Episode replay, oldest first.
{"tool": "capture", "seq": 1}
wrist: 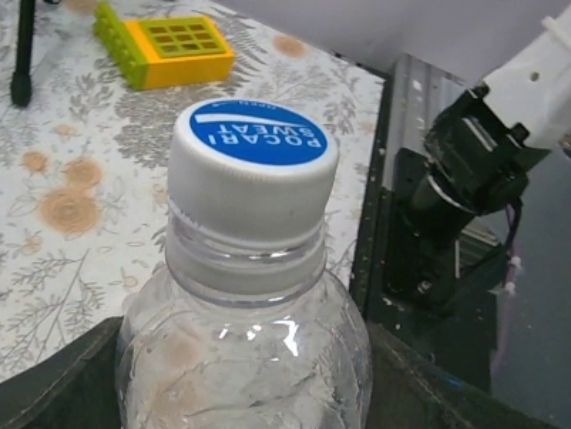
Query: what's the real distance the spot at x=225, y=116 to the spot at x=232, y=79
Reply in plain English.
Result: Roughly 52.4 centimeters.
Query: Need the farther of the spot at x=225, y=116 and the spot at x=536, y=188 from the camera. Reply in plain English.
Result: The spot at x=536, y=188 is the more distant one.
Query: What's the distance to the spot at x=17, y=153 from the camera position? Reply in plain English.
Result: Close to 44.5 centimeters.
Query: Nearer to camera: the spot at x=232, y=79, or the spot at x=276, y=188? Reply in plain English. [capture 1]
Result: The spot at x=276, y=188 is nearer the lens.
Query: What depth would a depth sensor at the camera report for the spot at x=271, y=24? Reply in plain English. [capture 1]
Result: Close to 75.2 centimeters.
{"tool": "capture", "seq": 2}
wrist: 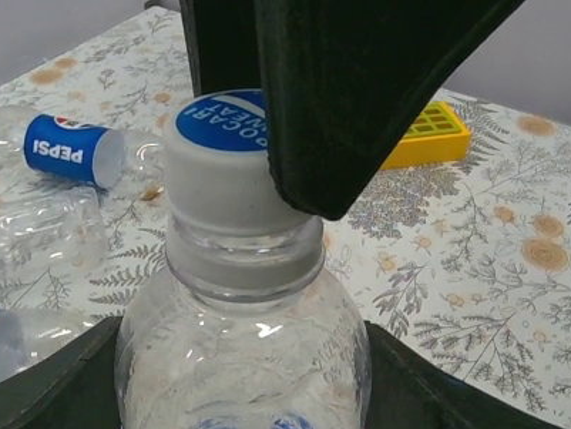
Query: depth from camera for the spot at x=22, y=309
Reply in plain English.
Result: Its depth is about 36.6 centimeters.
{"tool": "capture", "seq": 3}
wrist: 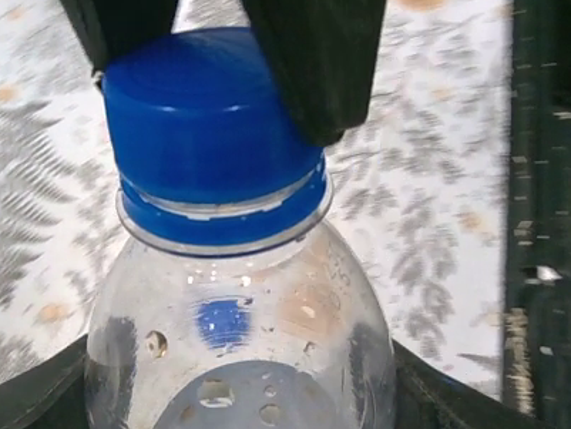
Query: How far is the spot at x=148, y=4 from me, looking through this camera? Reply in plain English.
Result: Somewhere near 7.7 centimeters.
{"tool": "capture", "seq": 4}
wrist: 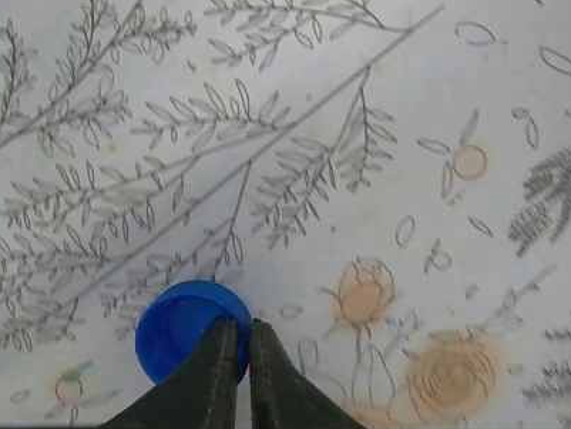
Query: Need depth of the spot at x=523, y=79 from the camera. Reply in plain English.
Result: About 15.8 centimeters from the camera.
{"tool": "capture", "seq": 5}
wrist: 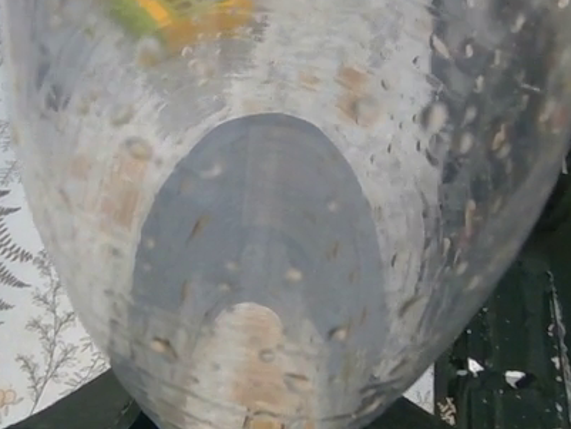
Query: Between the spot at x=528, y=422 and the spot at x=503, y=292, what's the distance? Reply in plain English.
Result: Looks like 9.2 centimeters.
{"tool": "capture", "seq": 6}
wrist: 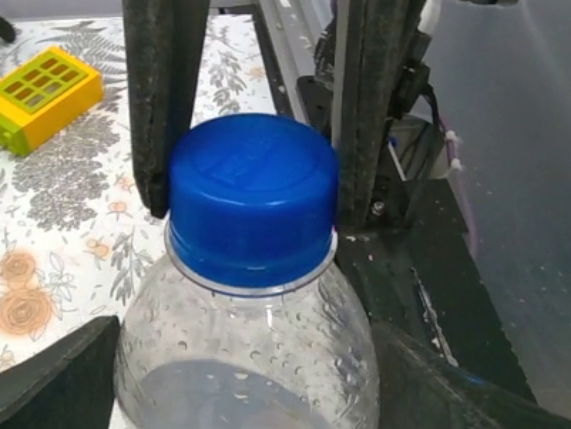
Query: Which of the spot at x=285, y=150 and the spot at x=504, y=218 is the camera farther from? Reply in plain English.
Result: The spot at x=504, y=218, it's more distant.
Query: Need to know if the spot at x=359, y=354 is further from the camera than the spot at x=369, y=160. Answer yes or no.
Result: Yes.
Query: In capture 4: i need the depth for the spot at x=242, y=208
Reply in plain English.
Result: Around 15.5 centimeters.
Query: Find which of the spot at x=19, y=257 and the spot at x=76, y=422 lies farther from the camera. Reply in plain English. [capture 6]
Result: The farther one is the spot at x=19, y=257.
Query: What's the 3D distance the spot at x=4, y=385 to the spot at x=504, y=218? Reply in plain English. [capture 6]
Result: About 50.5 centimeters apart.
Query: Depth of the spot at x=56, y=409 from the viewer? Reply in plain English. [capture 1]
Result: Its depth is about 8.9 centimeters.
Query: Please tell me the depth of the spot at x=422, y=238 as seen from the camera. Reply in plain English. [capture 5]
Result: That's 6.5 centimeters.
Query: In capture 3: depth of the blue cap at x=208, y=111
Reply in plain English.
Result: It's about 6.6 centimeters away.
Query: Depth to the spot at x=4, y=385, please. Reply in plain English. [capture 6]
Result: Approximately 9.1 centimeters.
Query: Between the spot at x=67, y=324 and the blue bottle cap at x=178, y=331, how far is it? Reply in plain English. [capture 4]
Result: I'd say 3.3 centimeters.
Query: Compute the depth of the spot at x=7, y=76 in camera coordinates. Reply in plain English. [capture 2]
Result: It's about 71.5 centimeters away.
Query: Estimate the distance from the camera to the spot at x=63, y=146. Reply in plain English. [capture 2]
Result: It's 50.5 centimeters away.
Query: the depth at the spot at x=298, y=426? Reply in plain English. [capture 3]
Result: I'd estimate 8.8 centimeters.
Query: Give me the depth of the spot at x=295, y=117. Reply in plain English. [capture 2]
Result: It's roughly 8.3 centimeters from the lens.
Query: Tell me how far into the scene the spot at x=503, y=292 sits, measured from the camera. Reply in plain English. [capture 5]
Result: About 40.3 centimeters.
